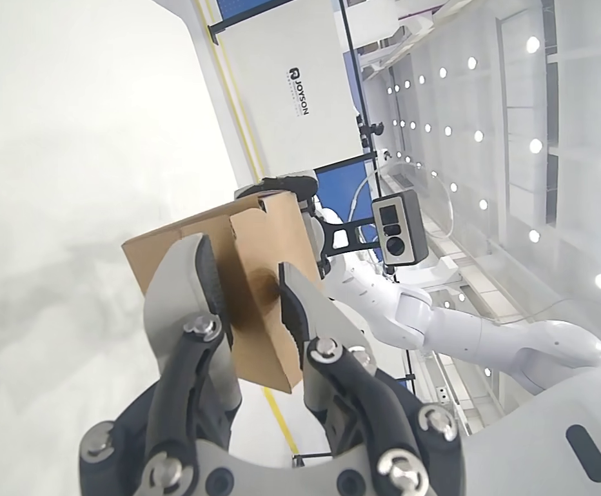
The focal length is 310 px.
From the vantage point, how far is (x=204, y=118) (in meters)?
0.60

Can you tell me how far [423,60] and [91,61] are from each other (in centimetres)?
716.9

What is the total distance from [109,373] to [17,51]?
275mm

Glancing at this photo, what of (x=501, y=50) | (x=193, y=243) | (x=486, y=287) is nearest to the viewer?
(x=193, y=243)

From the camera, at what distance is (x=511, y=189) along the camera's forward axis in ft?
17.20

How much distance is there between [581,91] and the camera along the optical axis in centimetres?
372.4

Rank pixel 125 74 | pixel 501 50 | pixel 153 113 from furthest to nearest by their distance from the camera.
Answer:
pixel 501 50 > pixel 153 113 > pixel 125 74

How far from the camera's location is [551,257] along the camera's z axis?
488.6 cm

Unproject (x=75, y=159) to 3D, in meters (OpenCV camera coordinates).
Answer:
(-0.204, -0.081, 0.269)

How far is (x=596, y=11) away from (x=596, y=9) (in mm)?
26

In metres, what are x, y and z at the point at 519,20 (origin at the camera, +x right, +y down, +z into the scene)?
(2.970, -3.081, 4.185)

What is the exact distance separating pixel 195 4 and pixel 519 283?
6.16 metres

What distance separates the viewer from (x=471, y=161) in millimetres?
5941

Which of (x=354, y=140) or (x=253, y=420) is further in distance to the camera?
(x=354, y=140)

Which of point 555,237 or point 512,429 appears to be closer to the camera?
point 512,429

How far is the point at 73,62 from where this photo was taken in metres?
0.29

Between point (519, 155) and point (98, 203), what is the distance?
6040 millimetres

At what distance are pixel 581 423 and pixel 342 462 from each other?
456 millimetres

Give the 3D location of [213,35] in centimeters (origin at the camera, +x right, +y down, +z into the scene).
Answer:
(-74.3, -180.8, 263.5)

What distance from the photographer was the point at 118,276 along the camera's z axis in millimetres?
293

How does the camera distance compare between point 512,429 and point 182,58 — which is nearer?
point 512,429

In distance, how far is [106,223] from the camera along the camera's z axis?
0.956 feet

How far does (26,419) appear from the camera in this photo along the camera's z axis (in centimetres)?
17.8
